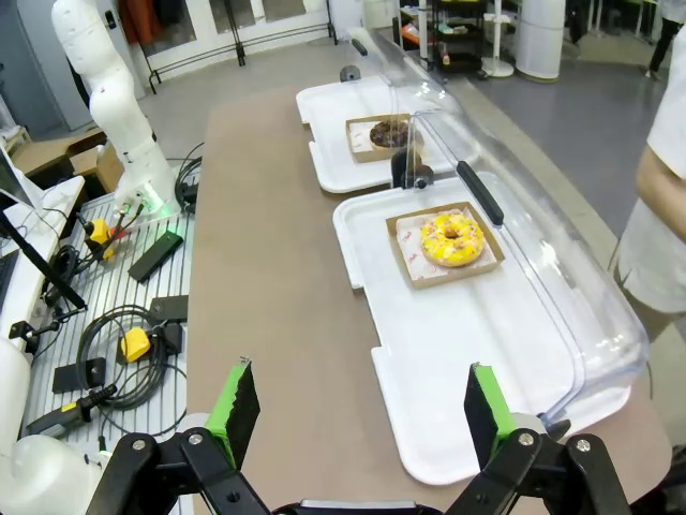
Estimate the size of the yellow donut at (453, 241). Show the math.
True size ≈ 9.3 cm
Edges: (421, 240), (483, 240)
Apparent size = 483 - 421 = 62 px
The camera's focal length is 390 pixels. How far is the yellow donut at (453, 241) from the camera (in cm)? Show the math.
Distance from the camera = focal length * true size / apparent size = 390 * 9.3 / 62 = 58.5 cm
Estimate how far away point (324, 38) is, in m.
3.665
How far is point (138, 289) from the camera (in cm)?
81.5
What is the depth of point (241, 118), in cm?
95.9
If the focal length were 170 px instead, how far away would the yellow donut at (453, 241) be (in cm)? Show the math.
Distance from the camera = focal length * true size / apparent size = 170 * 9.3 / 62 = 25.5 cm
